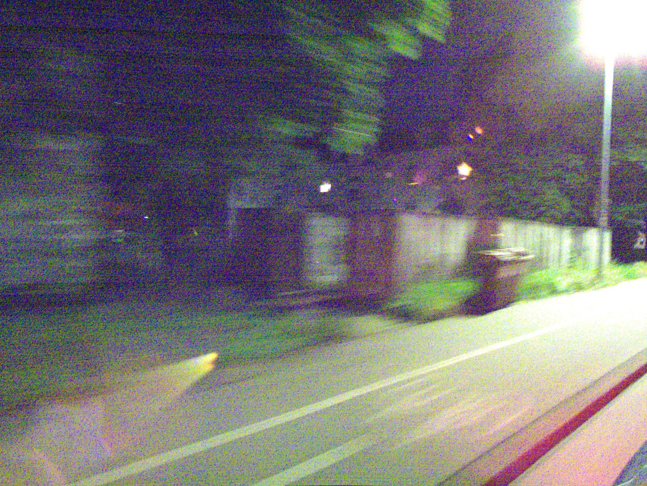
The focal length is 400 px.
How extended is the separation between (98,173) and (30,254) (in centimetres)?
220

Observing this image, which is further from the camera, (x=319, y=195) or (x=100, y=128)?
(x=319, y=195)

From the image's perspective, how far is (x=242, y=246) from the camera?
10563mm

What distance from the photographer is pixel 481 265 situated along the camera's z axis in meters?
7.86

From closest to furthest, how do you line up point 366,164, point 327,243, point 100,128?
point 100,128, point 327,243, point 366,164

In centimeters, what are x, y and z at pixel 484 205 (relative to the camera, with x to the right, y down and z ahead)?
(949, -214, 2325)

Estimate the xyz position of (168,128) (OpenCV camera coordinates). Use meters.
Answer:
(-2.03, -1.43, 5.32)

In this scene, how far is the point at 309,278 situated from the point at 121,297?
396 cm

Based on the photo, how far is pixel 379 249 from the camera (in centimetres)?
804

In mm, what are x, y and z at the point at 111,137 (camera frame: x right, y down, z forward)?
(-4318, -2076, 8351)

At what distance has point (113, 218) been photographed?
39.1ft

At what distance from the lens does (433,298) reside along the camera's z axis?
7230mm

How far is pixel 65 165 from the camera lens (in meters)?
9.07

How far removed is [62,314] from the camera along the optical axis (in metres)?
6.91

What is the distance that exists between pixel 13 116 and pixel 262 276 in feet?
17.6

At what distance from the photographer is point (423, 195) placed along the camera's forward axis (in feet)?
86.8

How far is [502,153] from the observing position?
24.8 metres

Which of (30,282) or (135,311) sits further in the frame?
(30,282)

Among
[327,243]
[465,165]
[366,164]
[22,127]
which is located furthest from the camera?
[366,164]

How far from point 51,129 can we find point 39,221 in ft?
6.22

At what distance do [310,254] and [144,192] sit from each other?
19.8ft

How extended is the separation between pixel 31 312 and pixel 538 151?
21670 millimetres

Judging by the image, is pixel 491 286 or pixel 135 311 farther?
pixel 491 286
